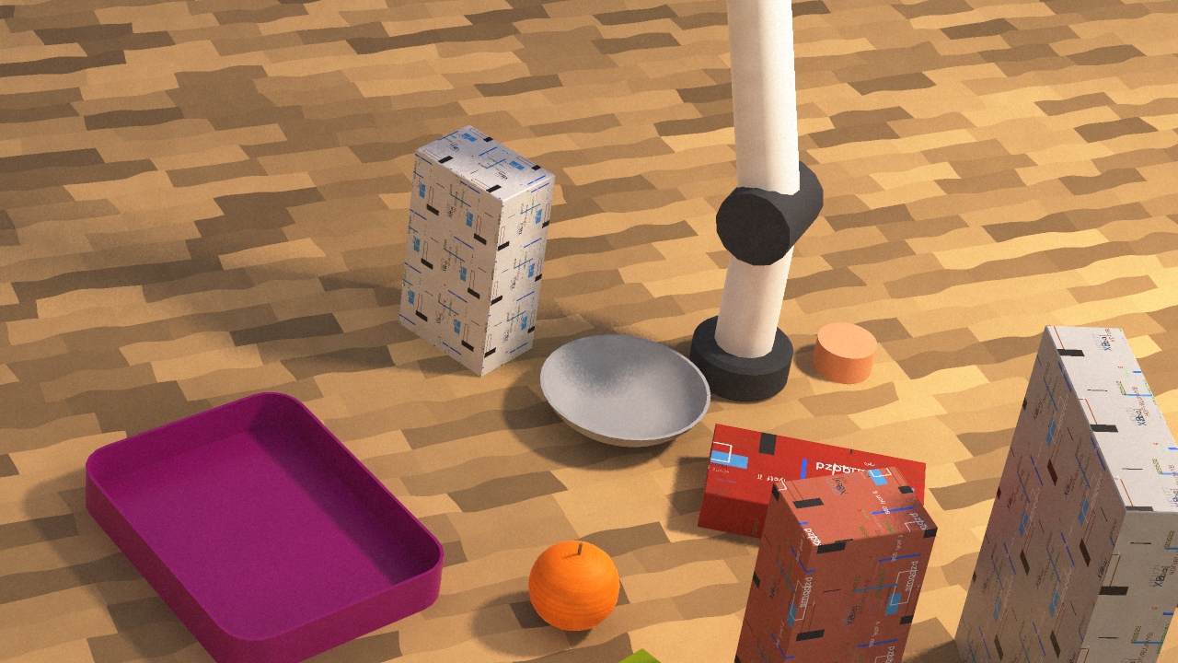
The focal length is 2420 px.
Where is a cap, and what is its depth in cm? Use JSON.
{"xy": [844, 353], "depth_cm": 205.0}
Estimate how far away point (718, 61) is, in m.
2.487
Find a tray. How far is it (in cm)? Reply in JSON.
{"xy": [262, 530], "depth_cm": 181.3}
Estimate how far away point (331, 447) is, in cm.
186.7
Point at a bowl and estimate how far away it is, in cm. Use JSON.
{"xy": [625, 389], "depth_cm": 200.9}
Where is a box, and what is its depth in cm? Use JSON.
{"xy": [475, 249], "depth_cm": 194.7}
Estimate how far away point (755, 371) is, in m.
2.003
